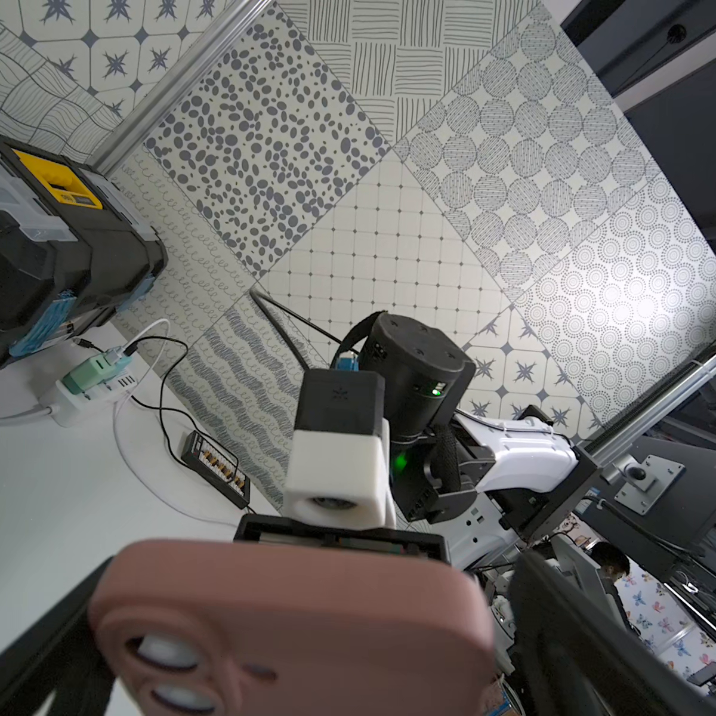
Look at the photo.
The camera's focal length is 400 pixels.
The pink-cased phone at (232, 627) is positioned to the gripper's left.
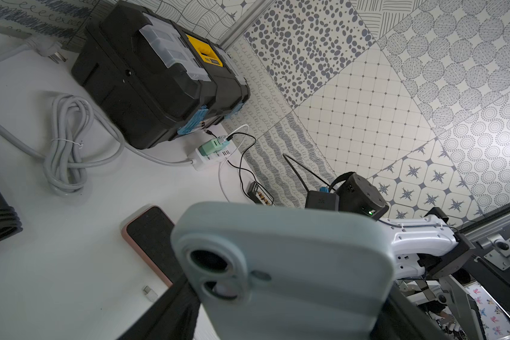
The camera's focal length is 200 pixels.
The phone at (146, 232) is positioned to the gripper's left.
